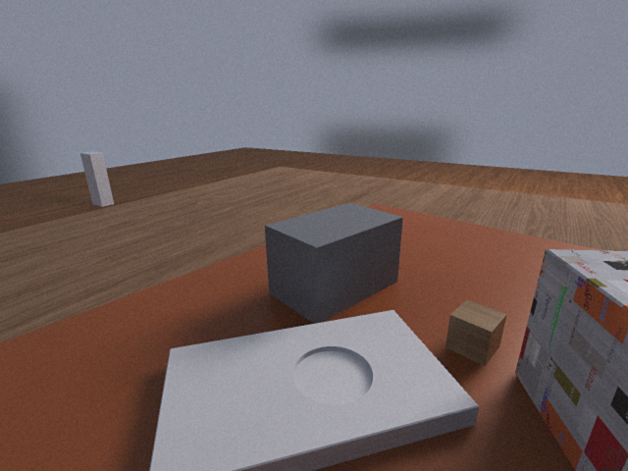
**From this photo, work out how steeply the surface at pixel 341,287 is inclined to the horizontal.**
Approx. 90 degrees.

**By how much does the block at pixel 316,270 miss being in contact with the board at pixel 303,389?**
Approx. 12 mm.

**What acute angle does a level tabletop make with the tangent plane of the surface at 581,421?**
Approx. 90 degrees.

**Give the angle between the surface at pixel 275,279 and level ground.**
Approx. 90 degrees.

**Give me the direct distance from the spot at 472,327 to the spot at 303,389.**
Approx. 94 mm.

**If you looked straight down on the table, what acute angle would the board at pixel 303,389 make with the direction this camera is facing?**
Approx. 75 degrees.

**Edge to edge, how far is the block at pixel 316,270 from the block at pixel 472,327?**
Approx. 63 mm.

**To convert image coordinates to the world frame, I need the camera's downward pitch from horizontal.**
Approx. 21 degrees.

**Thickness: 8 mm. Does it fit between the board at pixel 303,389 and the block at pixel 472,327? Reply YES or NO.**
YES.

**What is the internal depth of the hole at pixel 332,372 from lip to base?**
Approx. 3 mm.

